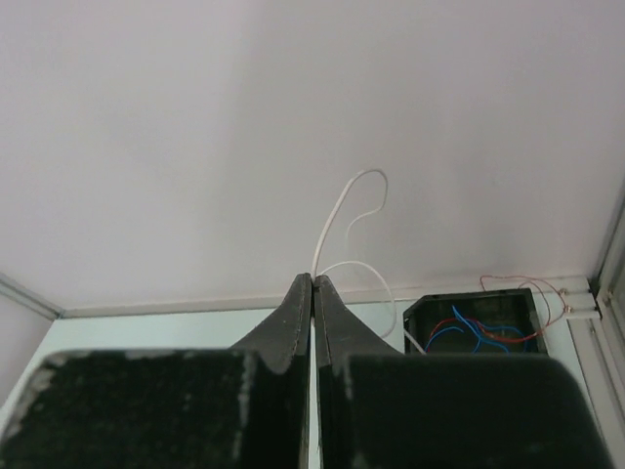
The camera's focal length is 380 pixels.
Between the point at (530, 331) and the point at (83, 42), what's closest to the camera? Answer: The point at (83, 42) is nearer the lens.
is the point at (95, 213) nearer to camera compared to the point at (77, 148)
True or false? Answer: False
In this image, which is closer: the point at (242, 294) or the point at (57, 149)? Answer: The point at (57, 149) is nearer.
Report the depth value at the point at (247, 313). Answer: Somewhere near 75.3 centimetres.
